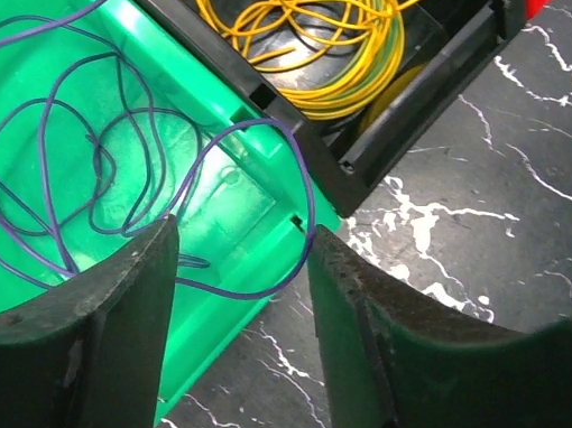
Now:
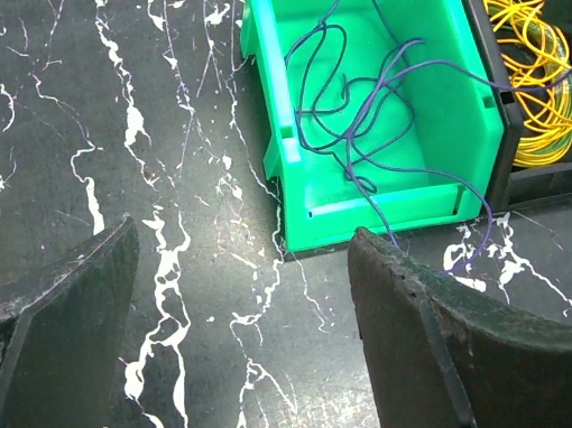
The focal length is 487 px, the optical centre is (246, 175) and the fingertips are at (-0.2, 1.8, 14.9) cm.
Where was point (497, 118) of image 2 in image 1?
[269, 133]
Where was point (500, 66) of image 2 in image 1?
[234, 39]
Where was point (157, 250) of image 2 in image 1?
out of view
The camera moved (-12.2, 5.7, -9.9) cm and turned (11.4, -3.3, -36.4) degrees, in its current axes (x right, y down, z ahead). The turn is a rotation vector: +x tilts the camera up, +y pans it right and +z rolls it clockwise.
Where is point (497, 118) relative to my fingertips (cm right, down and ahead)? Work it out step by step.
Match in image 1: (269, 133)
Lens distortion: small
Corrected for the turn = (269, 133) rotated by (-11.4, 3.3, 36.4) degrees = (286, 255)
Shift in x = 286 - 497 = -211 px
Pixels from centre = 286 - 246 = 40 px
Depth = (focal length * move right - pixels from centre * move ahead) / shift = (487 * (-12.2) - 40 * (-9.9)) / (-211) = (-5941.4 - (-396)) / (-211) = -5545.4 / (-211) = 26.3 cm
Right of the camera = (x - centre x) * depth / focal length = (497 - 246) * 26.3 / 487 = 13.6 cm
Down from the camera = (y - centre y) * depth / focal length = (118 - 175) * 26.3 / 487 = -3.1 cm
From the fingertips = (right, down, depth) - fingertips = (13.6, -3.1, 26.3) - (-0.2, 1.8, 14.9) = (13.8, -4.9, 11.4) cm
If I closed now, would that point be between the fingertips? no
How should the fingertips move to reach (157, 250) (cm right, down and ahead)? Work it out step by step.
Match in image 1: out of view, so can't triangulate
Depth by eye ≈ 30.8 cm
Right of the camera = (x - centre x) * depth / focal length = (157 - 246) * 30.8 / 487 = -5.6 cm
Down from the camera = (y - centre y) * depth / focal length = (250 - 175) * 30.8 / 487 = 4.7 cm
From the fingertips = (right, down, depth) - fingertips = (-5.6, 4.7, 30.8) - (-0.2, 1.8, 14.9) = (-5.4, 2.9, 15.9) cm
If I closed now, would that point be between the fingertips? no
